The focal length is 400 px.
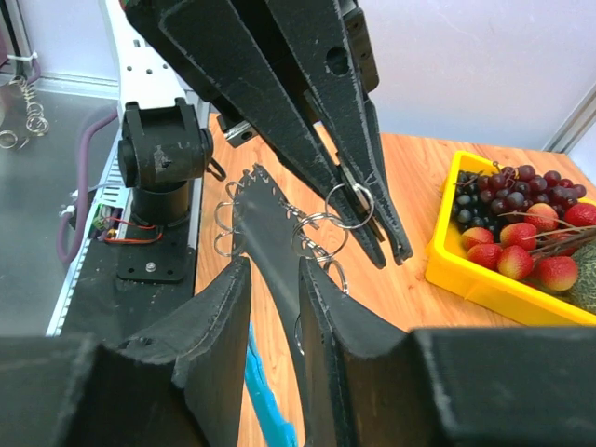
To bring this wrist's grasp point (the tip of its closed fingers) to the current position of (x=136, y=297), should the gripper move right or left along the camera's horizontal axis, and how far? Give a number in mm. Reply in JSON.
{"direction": "left", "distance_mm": 152}

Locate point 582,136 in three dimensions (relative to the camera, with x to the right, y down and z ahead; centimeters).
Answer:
(56.5, -17.3, 81.5)

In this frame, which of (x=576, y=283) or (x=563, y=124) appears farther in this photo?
(x=563, y=124)

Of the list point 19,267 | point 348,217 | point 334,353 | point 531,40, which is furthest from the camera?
point 531,40

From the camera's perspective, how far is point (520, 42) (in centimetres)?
69.2

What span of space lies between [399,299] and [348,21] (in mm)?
380

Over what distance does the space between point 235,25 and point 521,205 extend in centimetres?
50.4

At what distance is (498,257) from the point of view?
49.0cm

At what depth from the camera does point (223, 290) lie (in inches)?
4.38

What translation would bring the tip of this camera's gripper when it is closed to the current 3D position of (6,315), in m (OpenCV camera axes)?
(-0.259, 0.069, 0.209)

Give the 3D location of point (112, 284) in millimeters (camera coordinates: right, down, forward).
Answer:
(-192, 63, 402)

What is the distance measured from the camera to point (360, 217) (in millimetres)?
153

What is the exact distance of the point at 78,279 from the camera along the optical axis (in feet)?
1.307

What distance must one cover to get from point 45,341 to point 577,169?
95.6 cm

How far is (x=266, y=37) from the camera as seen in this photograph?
125 mm

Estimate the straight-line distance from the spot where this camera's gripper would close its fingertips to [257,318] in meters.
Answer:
0.284

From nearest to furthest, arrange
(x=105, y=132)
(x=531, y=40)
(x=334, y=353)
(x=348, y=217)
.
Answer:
(x=334, y=353) < (x=348, y=217) < (x=105, y=132) < (x=531, y=40)

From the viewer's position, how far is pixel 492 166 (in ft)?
2.008

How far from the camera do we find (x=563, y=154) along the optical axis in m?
0.850

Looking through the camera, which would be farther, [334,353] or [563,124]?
[563,124]

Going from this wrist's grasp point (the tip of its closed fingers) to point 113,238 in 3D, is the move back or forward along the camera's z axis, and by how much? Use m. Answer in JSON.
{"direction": "forward", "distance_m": 0.291}

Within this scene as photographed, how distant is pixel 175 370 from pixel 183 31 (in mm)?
101

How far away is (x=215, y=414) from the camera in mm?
75

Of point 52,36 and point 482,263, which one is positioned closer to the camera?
point 482,263

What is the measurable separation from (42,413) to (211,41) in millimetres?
113

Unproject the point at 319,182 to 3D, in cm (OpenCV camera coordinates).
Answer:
(0.8, -1.5, 14.8)
